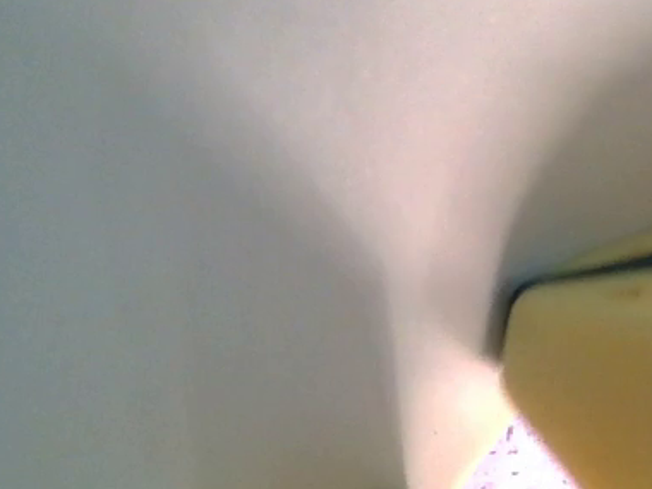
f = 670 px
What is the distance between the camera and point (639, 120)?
84 millimeters
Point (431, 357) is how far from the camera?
83 millimeters
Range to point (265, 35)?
63 millimeters
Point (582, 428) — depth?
72 millimeters
